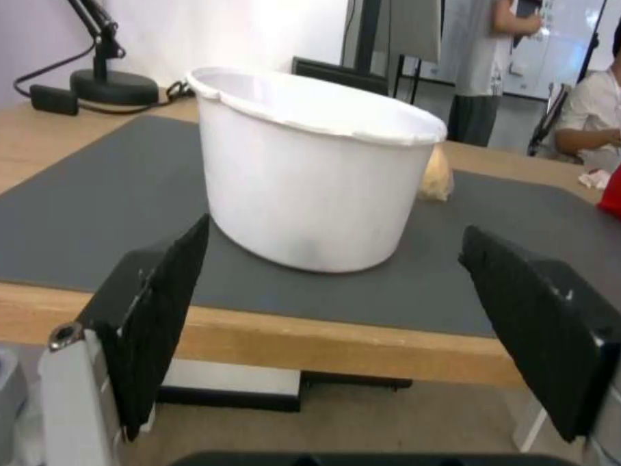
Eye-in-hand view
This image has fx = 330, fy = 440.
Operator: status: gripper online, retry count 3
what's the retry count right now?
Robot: it's 3
Operator: Please report the distance between the lens and the bowl @ column 310, row 194. I need it in cm. Return JSON.
Robot: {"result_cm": 22.6}
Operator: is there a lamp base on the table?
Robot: yes, there's a black one at the upper left.
Operator: Give the depth of the spot at column 249, row 387 relative to the camera. I need it in cm. Return JSON.
Robot: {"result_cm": 110.1}
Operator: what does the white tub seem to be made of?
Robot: plastic, it looks like
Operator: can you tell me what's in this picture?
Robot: a robot gripper's two dark fingers are open in front of a big white tub on a table with a dark grey mat, with a couple of people in the background.
